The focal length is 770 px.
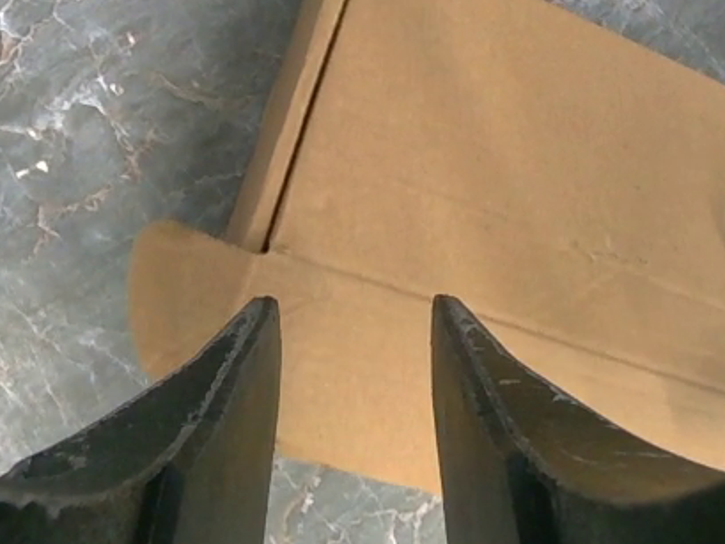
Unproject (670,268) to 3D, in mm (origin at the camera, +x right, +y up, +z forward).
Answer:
(90, 1, 225)

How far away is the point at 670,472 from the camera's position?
2.74 inches

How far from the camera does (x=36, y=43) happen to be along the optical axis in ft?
0.717

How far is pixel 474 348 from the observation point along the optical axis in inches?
4.40

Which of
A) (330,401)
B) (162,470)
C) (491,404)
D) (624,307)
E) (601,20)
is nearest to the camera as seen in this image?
(162,470)

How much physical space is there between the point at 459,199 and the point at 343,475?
0.108m

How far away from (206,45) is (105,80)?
0.106 feet

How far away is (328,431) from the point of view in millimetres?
201

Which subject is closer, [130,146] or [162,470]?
[162,470]

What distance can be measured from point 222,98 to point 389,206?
0.073m

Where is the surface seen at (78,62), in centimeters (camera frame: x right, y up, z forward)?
(-8.4, 6.2, 22.2)

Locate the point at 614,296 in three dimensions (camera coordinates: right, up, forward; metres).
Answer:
(0.072, -0.007, 0.220)

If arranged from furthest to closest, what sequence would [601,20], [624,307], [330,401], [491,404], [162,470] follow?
[601,20], [624,307], [330,401], [491,404], [162,470]

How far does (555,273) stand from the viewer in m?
0.213

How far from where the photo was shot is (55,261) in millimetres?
226

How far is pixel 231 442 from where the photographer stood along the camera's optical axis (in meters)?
0.089

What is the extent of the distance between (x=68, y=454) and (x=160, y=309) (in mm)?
133

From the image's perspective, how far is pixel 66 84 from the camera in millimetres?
222

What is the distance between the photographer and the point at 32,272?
225 mm

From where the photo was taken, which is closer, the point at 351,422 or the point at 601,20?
the point at 351,422

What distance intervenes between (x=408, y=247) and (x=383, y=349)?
2.7 centimetres

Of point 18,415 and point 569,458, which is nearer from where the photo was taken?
point 569,458

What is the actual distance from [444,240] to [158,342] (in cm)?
8.2
